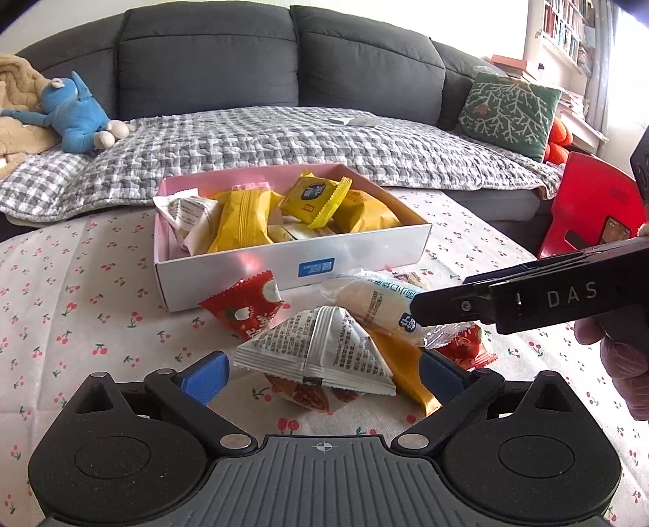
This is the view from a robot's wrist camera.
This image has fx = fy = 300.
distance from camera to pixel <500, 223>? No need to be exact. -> Around 69 cm
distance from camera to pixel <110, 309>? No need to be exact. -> Around 21 cm
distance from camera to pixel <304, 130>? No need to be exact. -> Around 47 cm
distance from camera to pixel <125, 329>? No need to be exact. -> Around 20 cm
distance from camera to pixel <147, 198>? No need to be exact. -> Around 34 cm
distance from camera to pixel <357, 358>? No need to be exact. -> Around 14 cm
